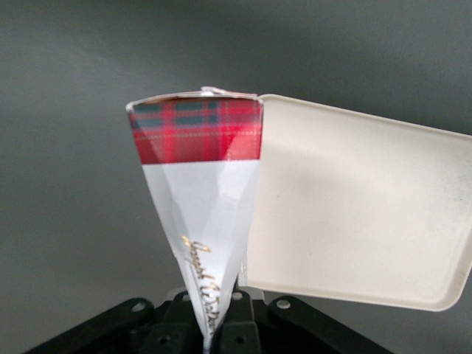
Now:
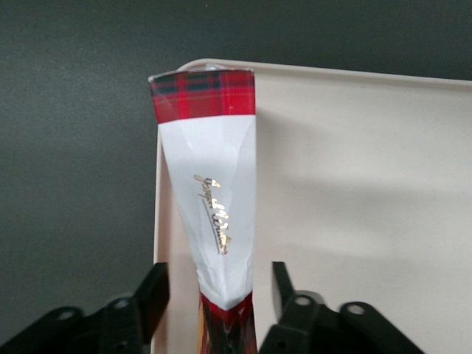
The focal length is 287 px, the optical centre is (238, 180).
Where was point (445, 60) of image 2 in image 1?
[397, 109]
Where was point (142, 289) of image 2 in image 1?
on the gripper
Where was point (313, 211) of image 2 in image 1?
[316, 184]
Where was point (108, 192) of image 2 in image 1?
hidden
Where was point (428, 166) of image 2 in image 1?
[381, 166]
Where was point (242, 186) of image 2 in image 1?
moved
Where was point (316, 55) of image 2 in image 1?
[329, 98]
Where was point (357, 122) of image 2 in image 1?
[346, 137]
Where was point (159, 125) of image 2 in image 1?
moved
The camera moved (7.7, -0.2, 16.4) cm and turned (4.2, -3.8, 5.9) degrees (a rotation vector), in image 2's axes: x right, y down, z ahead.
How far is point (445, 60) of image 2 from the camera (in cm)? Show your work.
Same point in image 1: (397, 109)
Lens distortion: small
Without the rotation = (397, 109) rotated by (-4.2, 3.8, -5.9) degrees = (412, 111)
Parallax in y = 111 - 60 = 51 px
Pixels from centre = 111 - 180 = -69 px
Depth = (focal length · move down - pixels from centre · move ahead) / parallax = (287 · (-0.2) - (-69) · 16.4) / 51 = (-57.4 - (-1131.6)) / 51 = 1074.2 / 51 = 21.1 cm
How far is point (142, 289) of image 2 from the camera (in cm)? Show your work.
Same point in image 1: it moves with the camera, so can't triangulate
Depth by eye ≈ 12.5 cm
